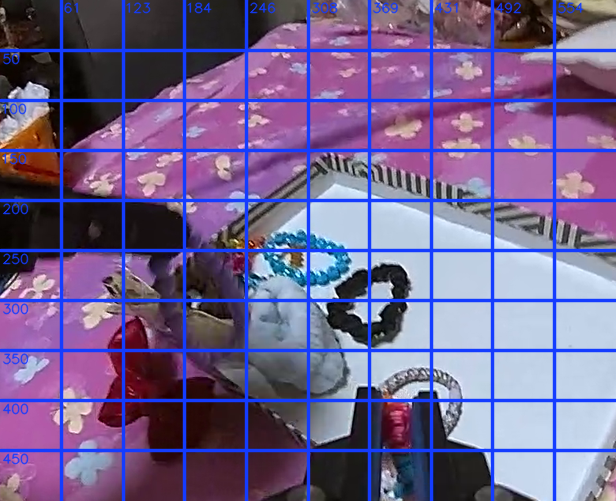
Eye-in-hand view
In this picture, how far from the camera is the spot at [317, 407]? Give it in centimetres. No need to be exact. 29 cm
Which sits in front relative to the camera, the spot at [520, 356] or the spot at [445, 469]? the spot at [445, 469]
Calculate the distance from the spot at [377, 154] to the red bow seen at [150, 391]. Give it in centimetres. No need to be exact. 34 cm
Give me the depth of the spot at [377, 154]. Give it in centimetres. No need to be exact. 52 cm
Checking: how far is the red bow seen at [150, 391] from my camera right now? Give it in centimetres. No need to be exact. 31 cm
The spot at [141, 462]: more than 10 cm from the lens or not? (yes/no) yes
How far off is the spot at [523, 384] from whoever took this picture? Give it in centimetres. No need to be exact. 27 cm
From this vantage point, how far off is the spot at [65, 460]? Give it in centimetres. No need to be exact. 31 cm
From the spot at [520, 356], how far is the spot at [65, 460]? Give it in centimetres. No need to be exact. 33 cm
